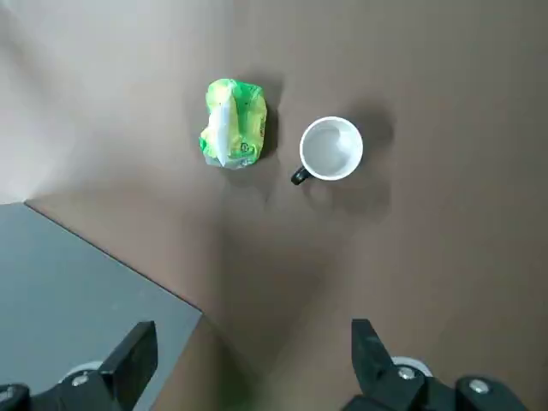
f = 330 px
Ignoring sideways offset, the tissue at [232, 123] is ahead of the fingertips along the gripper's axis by 0.379m.
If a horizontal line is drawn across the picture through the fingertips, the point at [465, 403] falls below it.
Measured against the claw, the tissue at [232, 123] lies left.
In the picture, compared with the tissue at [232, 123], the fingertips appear lower.
